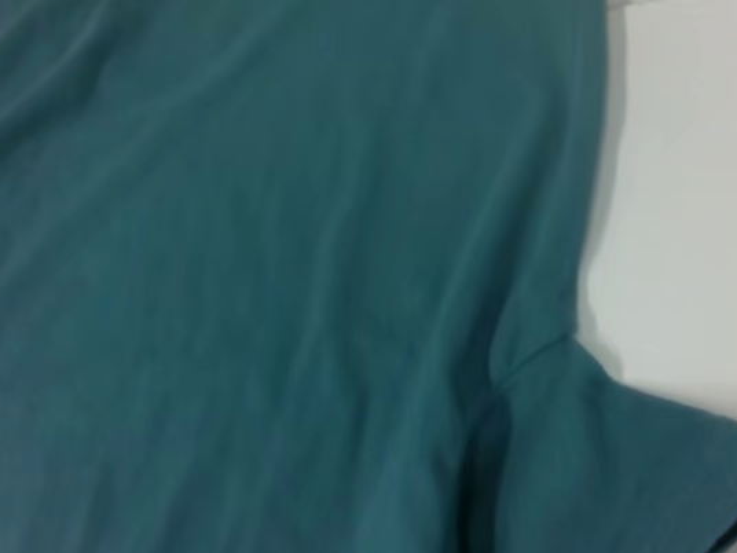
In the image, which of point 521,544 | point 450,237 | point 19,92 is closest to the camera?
point 521,544

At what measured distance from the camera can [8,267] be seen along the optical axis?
339mm

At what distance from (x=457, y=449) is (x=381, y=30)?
183mm

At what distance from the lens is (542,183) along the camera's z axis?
0.27 m

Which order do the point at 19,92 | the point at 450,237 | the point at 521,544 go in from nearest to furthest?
the point at 521,544 → the point at 450,237 → the point at 19,92

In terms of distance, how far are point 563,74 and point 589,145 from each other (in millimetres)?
33

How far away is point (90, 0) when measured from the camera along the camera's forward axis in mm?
428

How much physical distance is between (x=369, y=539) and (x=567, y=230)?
0.11 meters

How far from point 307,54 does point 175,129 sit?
63 mm

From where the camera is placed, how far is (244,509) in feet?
0.80

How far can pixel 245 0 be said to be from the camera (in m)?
0.38

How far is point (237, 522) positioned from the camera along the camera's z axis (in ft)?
0.80

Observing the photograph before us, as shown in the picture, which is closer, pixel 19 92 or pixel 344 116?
pixel 344 116

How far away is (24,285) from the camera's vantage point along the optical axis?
0.33 m

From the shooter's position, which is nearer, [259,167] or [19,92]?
[259,167]

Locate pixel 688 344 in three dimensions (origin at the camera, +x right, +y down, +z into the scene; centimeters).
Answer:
(8.8, 1.9, 22.9)

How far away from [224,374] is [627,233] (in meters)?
0.14

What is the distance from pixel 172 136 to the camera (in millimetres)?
348

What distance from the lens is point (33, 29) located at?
432mm

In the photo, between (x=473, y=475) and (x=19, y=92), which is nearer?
(x=473, y=475)

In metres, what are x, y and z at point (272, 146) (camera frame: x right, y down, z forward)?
(-0.037, -0.050, 0.323)

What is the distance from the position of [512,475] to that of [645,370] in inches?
1.85

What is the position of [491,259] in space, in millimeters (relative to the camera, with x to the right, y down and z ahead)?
(39, -5, 264)
